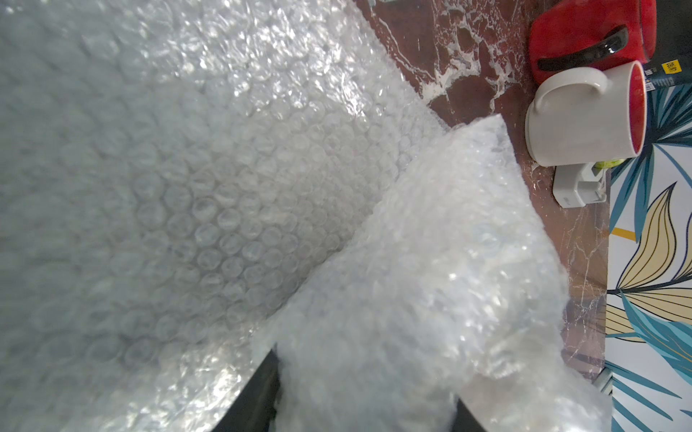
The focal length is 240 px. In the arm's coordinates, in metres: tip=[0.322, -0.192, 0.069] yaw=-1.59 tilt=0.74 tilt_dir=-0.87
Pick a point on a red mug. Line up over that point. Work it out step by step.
Red mug: pixel (597, 33)
Going straight down, the gripper lands at: (297, 311)
Gap right in the image ≈ 0.272 m
Gap up in the image ≈ 0.209 m
Image right, in the arm's axes = (cos(yaw), sin(yaw)) = (cos(-1.59), sin(-1.59)) = (-0.019, -1.000)
Image up, in the arm's axes = (-sin(yaw), cos(yaw)) = (1.000, -0.019)
Move = gap right × image right + gap up × image up = 0.272 × (-0.019, -1.000) + 0.209 × (1.000, -0.019) = (0.204, -0.276) m
Target = tip + move = (0.322, -0.192) + (0.204, -0.276) = (0.526, -0.468) m
Length of the move = √(0.204² + (-0.276)²) = 0.343 m
Already lined up (within 0.02 m)? 0.343 ≥ 0.02, so no
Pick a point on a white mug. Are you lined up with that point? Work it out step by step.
White mug: pixel (585, 125)
Going straight down, the gripper lands at: (297, 311)
Gap right in the image ≈ 0.278 m
Gap up in the image ≈ 0.132 m
Image right, in the arm's axes = (cos(yaw), sin(yaw)) = (cos(-1.59), sin(-1.59)) = (-0.019, -1.000)
Image up, in the arm's axes = (-sin(yaw), cos(yaw)) = (1.000, -0.019)
Move = gap right × image right + gap up × image up = 0.278 × (-0.019, -1.000) + 0.132 × (1.000, -0.019) = (0.127, -0.281) m
Target = tip + move = (0.322, -0.192) + (0.127, -0.281) = (0.449, -0.473) m
Length of the move = √(0.127² + (-0.281)²) = 0.308 m
Lined up (within 0.02 m)? 0.308 ≥ 0.02, so no
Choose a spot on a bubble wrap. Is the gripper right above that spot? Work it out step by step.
Bubble wrap: pixel (212, 132)
Going straight down, the gripper lands at: (297, 311)
Gap right in the image ≈ -0.042 m
Gap up in the image ≈ 0.084 m
Image right, in the arm's axes = (cos(yaw), sin(yaw)) = (cos(-1.59), sin(-1.59)) = (-0.019, -1.000)
Image up, in the arm's axes = (-sin(yaw), cos(yaw)) = (1.000, -0.019)
Move = gap right × image right + gap up × image up = -0.042 × (-0.019, -1.000) + 0.084 × (1.000, -0.019) = (0.085, 0.040) m
Target = tip + move = (0.322, -0.192) + (0.085, 0.040) = (0.407, -0.152) m
Length of the move = √(0.085² + 0.040²) = 0.094 m
Lined up (within 0.02 m)? 0.094 ≥ 0.02, so no
